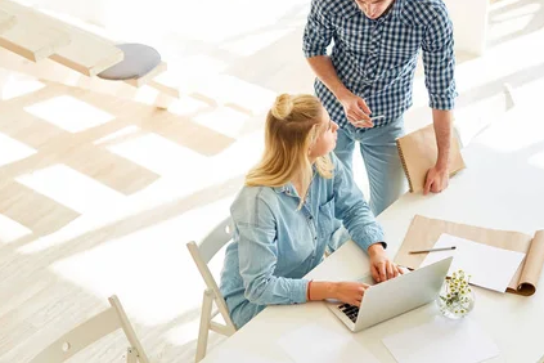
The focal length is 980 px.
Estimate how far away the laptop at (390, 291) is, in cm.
286.1
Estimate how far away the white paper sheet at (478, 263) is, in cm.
309.8
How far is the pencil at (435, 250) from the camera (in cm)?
316.2
